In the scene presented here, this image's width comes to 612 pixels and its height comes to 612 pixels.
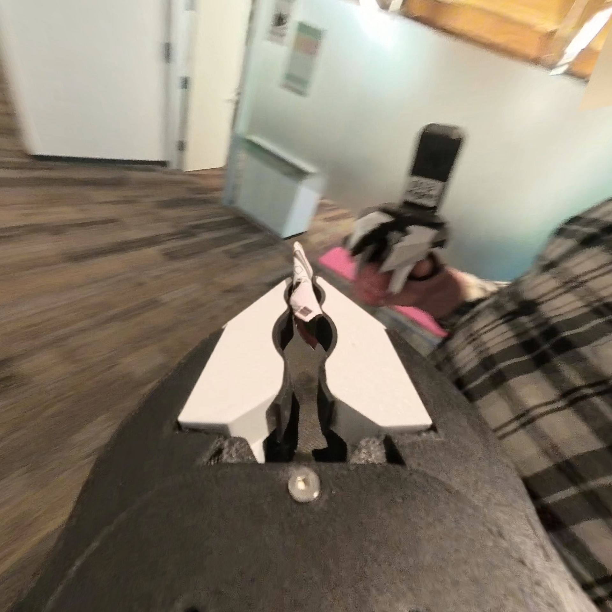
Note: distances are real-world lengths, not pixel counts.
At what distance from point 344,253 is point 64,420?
285.2cm

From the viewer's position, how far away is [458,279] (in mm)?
347

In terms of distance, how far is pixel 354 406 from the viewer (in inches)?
2.65

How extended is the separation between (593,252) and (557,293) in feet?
0.136

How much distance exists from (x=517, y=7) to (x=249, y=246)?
506.0cm

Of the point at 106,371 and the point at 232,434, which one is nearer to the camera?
the point at 232,434

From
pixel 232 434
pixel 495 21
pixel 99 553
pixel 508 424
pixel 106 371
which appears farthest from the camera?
pixel 495 21

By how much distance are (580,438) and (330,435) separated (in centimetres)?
80.8

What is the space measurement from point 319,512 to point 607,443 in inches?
9.61

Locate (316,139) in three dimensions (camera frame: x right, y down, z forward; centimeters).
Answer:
(9.1, -145.5, 224.4)

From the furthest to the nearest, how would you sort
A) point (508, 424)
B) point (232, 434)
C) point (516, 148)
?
point (516, 148) → point (508, 424) → point (232, 434)

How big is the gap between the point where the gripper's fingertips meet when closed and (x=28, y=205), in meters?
2.672

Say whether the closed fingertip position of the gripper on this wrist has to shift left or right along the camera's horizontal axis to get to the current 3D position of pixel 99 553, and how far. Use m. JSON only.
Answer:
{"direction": "left", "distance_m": 0.033}

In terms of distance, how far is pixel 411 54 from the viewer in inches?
67.08

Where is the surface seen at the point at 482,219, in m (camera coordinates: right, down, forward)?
(1.266, -0.625, 1.846)

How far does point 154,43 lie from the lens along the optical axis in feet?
8.021

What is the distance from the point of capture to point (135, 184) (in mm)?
2602

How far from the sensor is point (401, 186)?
2030 mm

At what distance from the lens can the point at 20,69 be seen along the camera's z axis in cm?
191.6

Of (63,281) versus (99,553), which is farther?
(63,281)

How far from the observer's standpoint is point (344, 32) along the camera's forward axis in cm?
184.6

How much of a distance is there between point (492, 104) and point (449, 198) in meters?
0.558

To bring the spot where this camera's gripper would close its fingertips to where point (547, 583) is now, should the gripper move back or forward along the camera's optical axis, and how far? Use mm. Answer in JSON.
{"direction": "back", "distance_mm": 111}

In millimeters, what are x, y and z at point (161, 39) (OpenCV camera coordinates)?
(-1391, -2562, 2464)

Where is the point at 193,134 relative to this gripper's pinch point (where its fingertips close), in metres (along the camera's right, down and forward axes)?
(-1.379, -2.083, 2.982)

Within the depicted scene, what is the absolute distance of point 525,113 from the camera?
5.070 ft

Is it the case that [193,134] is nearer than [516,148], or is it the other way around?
[516,148]
